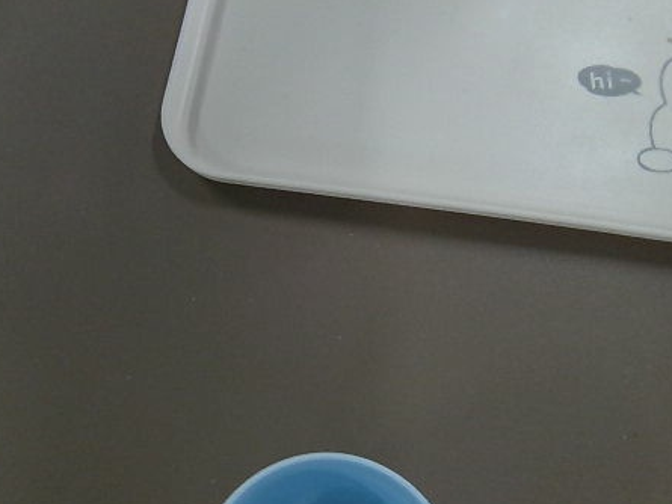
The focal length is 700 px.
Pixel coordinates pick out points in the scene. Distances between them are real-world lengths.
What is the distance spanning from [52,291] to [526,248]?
21.1 centimetres

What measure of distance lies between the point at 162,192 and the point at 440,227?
0.420 feet

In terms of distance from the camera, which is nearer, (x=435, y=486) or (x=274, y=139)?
(x=435, y=486)

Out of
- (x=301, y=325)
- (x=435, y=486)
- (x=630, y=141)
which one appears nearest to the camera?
(x=435, y=486)

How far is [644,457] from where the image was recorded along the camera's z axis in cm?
28.3

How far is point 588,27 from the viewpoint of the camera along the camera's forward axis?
13.60 inches

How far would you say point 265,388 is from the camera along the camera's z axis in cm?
29.3

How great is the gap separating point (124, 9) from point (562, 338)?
263mm

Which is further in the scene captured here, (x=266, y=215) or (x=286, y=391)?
(x=266, y=215)

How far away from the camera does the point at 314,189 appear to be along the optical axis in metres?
0.314

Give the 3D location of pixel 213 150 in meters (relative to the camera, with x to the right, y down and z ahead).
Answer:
(-0.058, -0.048, 0.327)

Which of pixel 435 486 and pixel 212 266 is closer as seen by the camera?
pixel 435 486

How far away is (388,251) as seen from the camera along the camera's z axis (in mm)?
311

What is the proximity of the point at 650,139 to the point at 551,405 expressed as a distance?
13.0cm

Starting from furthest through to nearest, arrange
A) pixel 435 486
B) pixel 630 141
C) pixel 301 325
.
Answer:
pixel 630 141, pixel 301 325, pixel 435 486

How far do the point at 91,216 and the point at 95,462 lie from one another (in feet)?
0.364

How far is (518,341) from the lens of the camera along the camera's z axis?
0.299 m

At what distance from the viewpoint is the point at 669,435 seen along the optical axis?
28.6 centimetres

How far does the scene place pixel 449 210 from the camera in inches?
12.47

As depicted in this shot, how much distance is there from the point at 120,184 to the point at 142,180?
0.035ft

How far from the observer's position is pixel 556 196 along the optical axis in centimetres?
31.8

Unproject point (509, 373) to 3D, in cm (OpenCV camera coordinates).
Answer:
(7.2, 5.1, 29.4)

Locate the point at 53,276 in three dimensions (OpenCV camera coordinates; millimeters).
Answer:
(-128, 11, 309)
